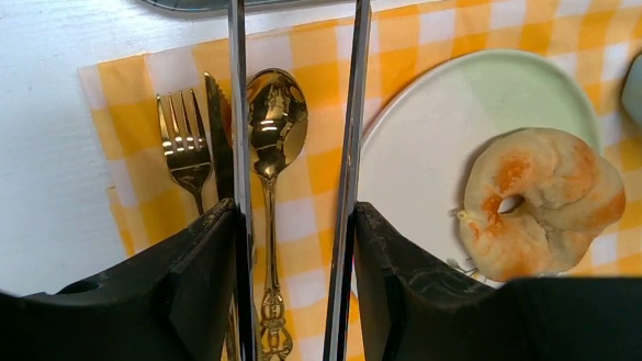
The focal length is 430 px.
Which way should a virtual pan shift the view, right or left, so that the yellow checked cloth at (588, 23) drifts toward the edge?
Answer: left
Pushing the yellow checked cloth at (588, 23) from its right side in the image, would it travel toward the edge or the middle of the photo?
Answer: the middle
